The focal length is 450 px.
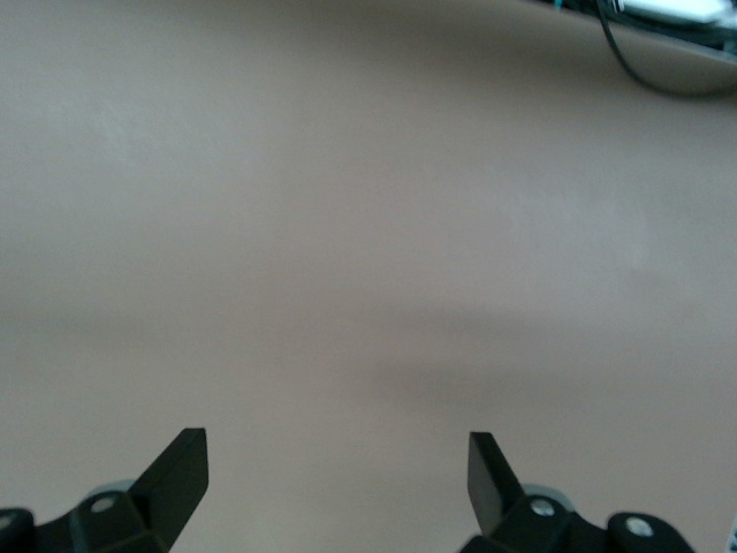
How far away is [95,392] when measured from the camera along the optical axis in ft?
1.763

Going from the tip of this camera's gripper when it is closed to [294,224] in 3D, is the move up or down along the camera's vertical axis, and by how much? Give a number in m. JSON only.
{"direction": "up", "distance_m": 0.125}

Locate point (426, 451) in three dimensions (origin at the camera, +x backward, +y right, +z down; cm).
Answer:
(-59.9, 7.4, 23.3)

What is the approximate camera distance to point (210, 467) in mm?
568

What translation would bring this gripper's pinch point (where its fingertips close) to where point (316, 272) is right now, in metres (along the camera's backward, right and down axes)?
(-0.381, -0.057, -0.067)

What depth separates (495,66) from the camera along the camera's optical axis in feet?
1.748

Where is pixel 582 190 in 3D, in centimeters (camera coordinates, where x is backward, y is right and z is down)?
(-56.9, 27.0, -11.2)

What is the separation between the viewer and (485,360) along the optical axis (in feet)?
1.932

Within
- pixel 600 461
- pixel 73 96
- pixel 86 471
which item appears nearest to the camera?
pixel 73 96

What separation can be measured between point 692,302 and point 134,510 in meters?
0.712

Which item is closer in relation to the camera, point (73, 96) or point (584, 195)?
point (73, 96)

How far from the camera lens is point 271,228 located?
0.531m

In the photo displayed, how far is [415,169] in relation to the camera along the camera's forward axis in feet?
1.774

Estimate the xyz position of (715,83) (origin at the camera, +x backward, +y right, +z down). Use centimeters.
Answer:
(-56.6, 44.1, -25.0)

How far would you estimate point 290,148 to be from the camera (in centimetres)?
52.1

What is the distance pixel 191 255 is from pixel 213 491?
0.307m

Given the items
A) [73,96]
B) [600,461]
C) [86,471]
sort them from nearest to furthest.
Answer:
[73,96] < [86,471] < [600,461]

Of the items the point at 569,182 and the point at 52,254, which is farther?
the point at 569,182

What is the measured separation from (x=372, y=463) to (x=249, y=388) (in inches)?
7.57

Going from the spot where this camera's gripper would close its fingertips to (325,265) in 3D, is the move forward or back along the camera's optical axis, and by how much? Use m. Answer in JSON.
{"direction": "forward", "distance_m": 0.381}

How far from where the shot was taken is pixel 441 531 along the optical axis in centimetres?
62.1

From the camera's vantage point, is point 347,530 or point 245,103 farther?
point 347,530

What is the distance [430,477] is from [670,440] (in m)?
0.359

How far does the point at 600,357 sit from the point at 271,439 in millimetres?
455

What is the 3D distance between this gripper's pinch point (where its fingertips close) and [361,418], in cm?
43.5

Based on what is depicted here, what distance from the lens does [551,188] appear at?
1.849ft

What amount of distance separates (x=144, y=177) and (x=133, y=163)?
20 mm
